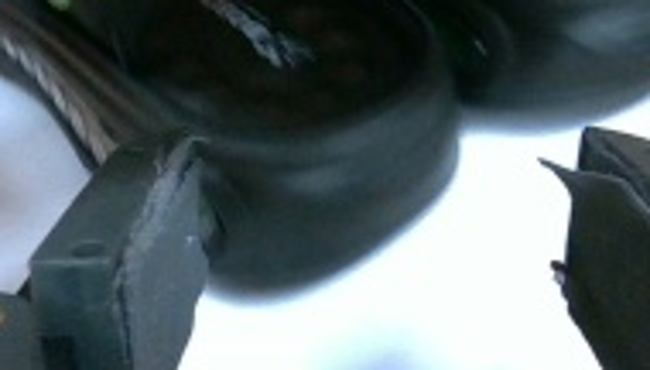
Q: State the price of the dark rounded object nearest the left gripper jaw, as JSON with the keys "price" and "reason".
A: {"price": null, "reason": "The photo doesn't show what it cost."}
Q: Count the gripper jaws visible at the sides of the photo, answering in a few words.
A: Two gripper jaws.
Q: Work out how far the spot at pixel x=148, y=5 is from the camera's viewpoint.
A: 5.5 inches from the camera.
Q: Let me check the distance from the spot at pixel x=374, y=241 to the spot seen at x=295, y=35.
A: It's about 1.7 inches.
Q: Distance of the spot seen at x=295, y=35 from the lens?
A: It's 5.8 inches away.
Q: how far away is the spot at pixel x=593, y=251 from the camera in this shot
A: Close to 3.8 inches.
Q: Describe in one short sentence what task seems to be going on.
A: A gripper with open jaws seems to be reaching toward a dark rounded object, perhaps to grasp it.
